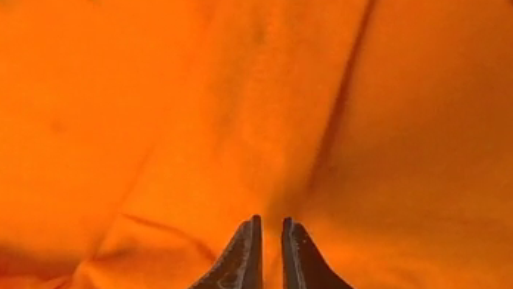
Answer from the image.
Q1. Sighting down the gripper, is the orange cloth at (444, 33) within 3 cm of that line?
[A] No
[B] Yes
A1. A

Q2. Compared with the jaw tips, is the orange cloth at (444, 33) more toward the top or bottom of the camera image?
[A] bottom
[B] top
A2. B

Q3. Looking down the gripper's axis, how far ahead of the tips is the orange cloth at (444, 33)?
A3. 21 mm.

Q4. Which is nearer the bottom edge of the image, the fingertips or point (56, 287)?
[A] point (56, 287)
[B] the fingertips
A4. A

